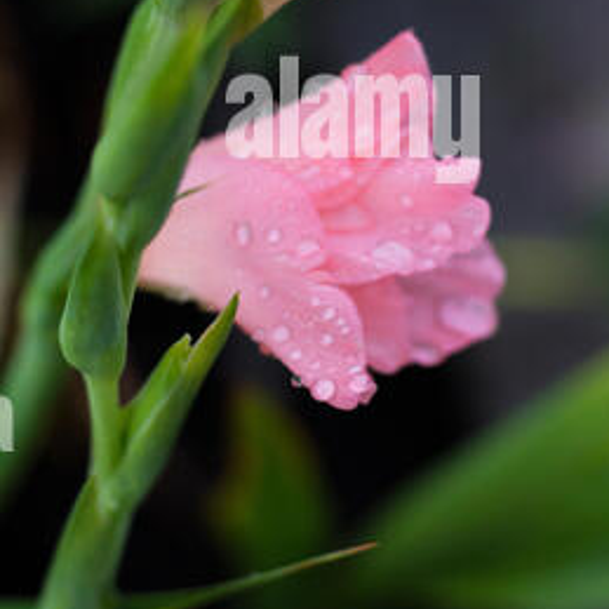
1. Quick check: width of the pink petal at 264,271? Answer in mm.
~23 mm
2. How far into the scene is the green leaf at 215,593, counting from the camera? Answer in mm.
~302 mm
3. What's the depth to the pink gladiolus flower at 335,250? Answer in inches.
~11.1 in
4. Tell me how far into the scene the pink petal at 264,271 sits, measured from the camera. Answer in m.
~0.288 m
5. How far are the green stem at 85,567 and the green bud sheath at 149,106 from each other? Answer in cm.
~9.9 cm
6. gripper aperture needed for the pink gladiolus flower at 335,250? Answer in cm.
~6.1 cm
